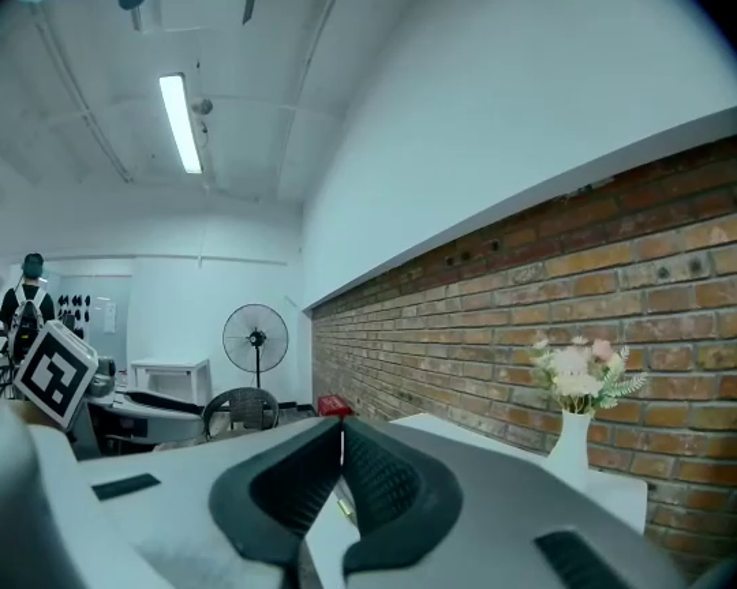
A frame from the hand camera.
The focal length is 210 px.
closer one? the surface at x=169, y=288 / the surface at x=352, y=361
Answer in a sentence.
It's the surface at x=352, y=361.
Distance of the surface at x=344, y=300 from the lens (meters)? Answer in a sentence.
It's about 1.70 m away.
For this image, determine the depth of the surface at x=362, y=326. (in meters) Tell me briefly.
1.39 m.
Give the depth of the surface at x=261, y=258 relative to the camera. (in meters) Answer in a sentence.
I'd say 2.63 m.
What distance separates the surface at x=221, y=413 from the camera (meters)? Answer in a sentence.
I'd estimate 1.92 m.
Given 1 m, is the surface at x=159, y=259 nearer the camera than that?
No
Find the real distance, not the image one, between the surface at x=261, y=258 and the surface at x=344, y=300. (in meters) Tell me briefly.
About 1.68 m apart.
